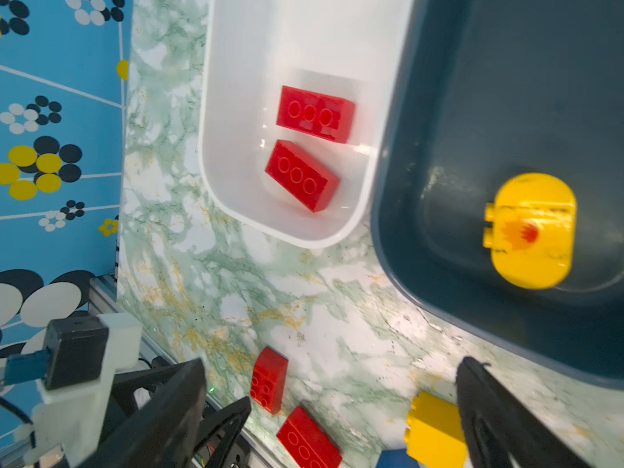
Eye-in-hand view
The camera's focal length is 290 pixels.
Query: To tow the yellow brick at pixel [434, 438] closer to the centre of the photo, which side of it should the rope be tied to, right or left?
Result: left
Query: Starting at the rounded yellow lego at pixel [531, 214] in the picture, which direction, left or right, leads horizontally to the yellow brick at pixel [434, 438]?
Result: left
